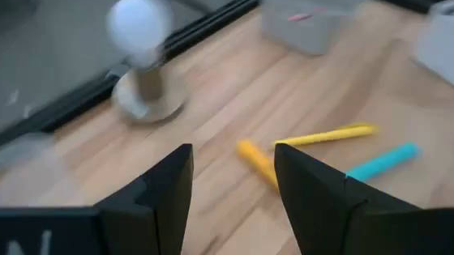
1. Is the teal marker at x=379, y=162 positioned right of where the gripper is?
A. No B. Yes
B. Yes
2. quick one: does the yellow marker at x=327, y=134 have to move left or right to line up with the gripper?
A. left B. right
A. left
